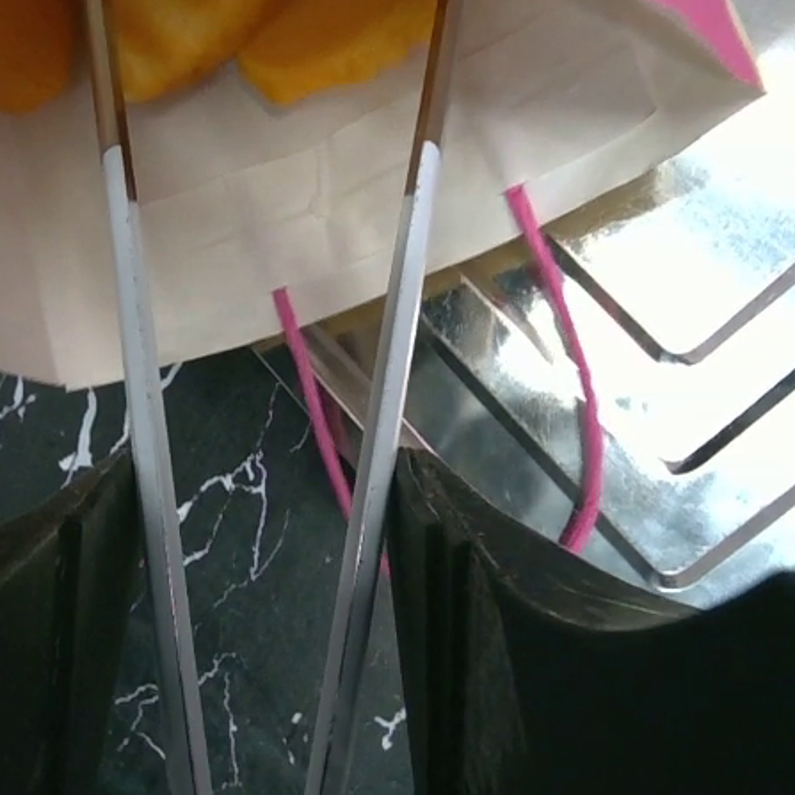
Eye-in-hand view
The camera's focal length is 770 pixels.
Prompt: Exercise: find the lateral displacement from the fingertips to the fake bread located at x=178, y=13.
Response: Just about 2.5 cm to the left.

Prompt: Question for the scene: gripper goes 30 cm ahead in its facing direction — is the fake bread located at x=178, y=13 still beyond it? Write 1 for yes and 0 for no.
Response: 0

